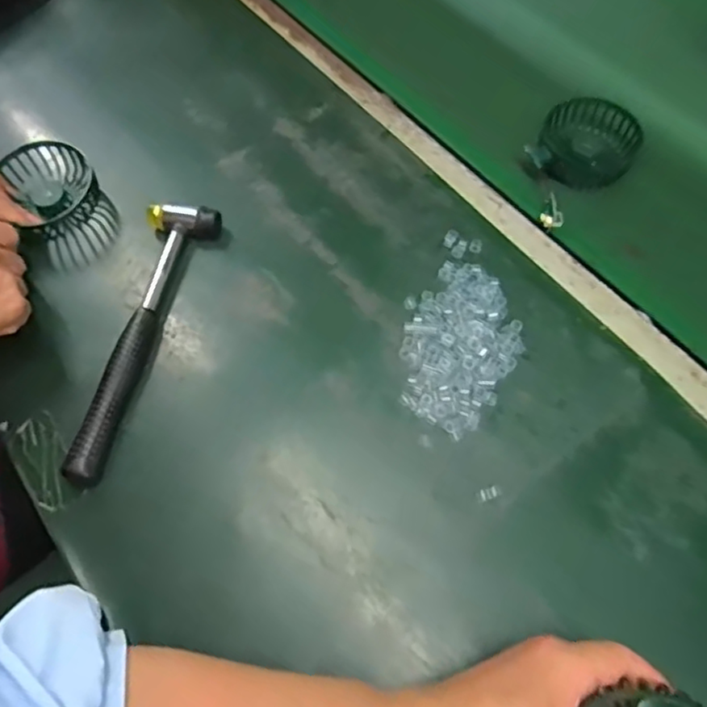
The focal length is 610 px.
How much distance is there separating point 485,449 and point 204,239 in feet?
0.96

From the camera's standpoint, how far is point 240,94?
61.0 centimetres

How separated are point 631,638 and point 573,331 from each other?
0.722ft

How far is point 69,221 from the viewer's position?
0.53 metres

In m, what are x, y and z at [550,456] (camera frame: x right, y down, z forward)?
(0.139, 0.073, 0.431)

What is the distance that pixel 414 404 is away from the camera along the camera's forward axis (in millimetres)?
448

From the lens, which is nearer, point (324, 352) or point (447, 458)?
point (447, 458)

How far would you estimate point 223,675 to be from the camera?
1.084 ft

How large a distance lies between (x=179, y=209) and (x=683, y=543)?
17.85 inches

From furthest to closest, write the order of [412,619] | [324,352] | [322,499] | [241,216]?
[241,216], [324,352], [322,499], [412,619]

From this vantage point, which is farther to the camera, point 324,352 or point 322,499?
point 324,352

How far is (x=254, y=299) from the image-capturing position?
1.622 feet

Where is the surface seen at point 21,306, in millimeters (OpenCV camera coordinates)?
(-236, -34, 435)

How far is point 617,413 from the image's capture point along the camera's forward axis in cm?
44.8

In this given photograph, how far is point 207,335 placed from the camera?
1.576ft

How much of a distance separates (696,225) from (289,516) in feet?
1.86

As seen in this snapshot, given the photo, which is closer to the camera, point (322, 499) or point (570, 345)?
point (322, 499)

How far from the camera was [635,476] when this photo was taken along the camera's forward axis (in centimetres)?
42.5

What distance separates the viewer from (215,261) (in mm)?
516

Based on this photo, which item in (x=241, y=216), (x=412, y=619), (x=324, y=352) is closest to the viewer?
(x=412, y=619)

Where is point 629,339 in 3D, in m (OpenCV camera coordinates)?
(0.216, -0.011, 0.479)

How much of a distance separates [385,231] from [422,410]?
17.1cm

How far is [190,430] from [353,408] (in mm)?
121
